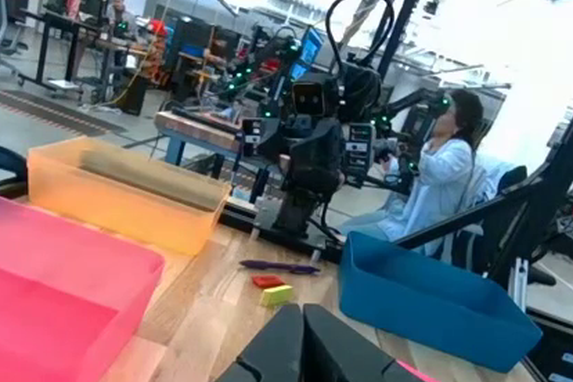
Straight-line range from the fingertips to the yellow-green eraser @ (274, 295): 438 millimetres.
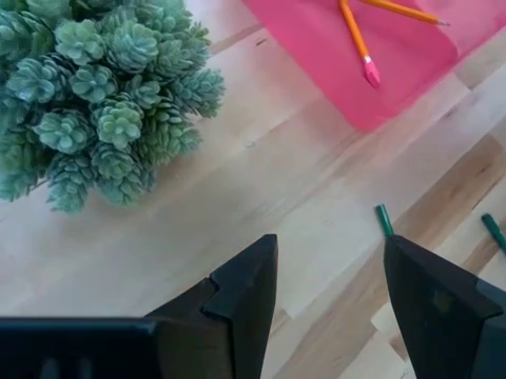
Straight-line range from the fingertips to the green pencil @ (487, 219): 275 millimetres.
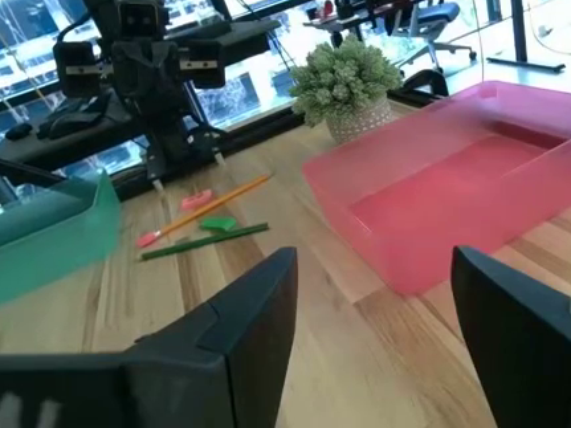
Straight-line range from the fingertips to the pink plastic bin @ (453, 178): 380 millimetres.
